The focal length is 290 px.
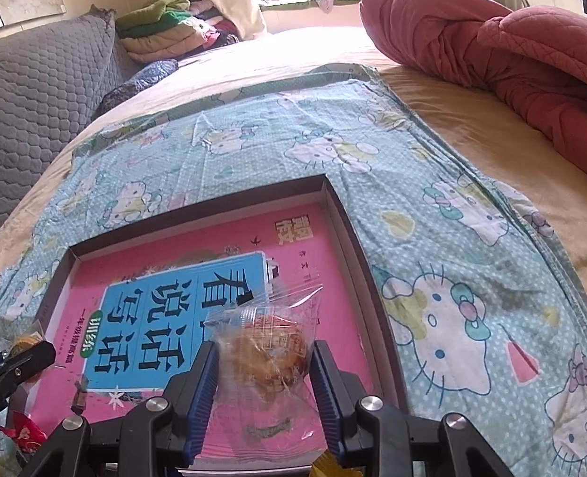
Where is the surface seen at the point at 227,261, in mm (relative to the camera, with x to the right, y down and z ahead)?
(-56, 19, 244)

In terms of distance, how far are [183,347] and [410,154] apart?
1.076 ft

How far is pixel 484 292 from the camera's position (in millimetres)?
191

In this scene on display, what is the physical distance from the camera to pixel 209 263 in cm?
24.6

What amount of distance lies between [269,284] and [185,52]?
173.9 cm

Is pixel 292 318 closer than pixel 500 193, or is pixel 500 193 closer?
pixel 292 318

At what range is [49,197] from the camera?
0.450 m

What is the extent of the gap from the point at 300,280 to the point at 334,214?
0.221ft

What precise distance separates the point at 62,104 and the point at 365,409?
1.224 metres

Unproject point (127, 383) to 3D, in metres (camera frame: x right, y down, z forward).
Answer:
(-0.123, 0.105, 0.169)

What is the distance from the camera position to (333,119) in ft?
1.391

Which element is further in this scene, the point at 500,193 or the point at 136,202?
the point at 136,202

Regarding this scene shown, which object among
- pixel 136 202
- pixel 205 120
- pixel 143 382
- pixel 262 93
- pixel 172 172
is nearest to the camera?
pixel 143 382

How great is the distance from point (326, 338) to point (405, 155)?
0.258 metres

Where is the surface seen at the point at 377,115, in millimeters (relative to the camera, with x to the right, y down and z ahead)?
(135, -196, 416)

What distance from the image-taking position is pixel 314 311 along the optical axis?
0.194 meters

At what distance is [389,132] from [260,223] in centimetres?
24.5

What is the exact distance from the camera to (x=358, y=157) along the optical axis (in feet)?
1.107

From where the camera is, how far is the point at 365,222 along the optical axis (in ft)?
0.847

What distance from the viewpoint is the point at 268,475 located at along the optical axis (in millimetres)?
100

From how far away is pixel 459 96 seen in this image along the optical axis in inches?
18.55

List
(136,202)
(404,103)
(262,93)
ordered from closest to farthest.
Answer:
(136,202), (404,103), (262,93)

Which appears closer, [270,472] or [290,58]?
[270,472]
